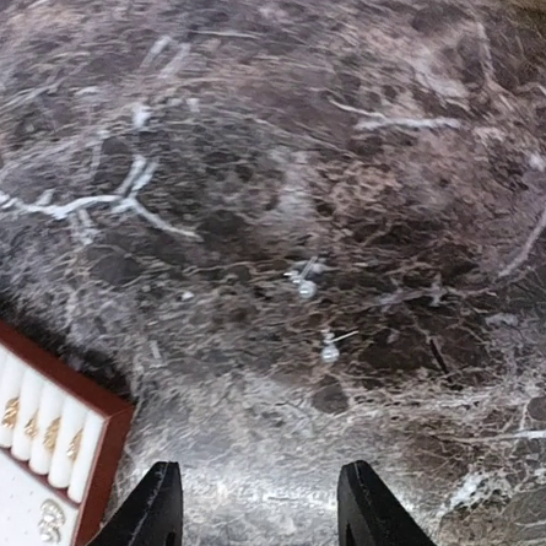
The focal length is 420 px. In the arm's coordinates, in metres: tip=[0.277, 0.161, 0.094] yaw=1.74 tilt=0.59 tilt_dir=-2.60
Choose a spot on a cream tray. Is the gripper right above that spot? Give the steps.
Cream tray: pixel (22, 438)
Spot straight below the gripper: (307, 407)
Error right in the picture: about -0.147 m
Error up in the picture: about -0.029 m
Picture right, in the arm's axes = (cos(yaw), sin(yaw)) = (cos(1.74), sin(1.74)) = (-0.168, 0.986)
Picture up, in the arm's axes = (-sin(yaw), cos(yaw)) = (-0.986, -0.168)
Move = error right * picture right + error up * picture up = -0.147 * (-0.168, 0.986) + (-0.029) * (-0.986, -0.168) = (0.053, -0.140) m
Target = tip + move = (0.277, 0.161) + (0.053, -0.140) = (0.330, 0.021) m
Distance to move = sqrt(0.053^2 + (-0.140)^2) = 0.150 m
Lined up (within 0.02 m)? 0.150 >= 0.02, so no
